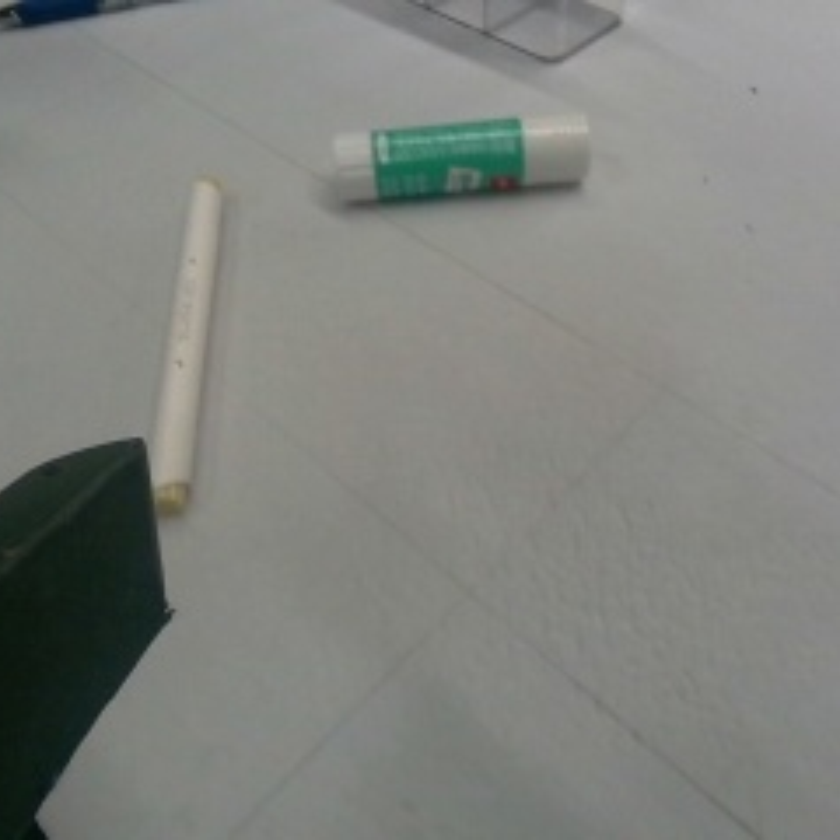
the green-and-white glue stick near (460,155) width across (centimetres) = 2.5
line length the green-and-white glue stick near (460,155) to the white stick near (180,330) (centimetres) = 12.0
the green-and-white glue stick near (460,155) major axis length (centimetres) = 10.0
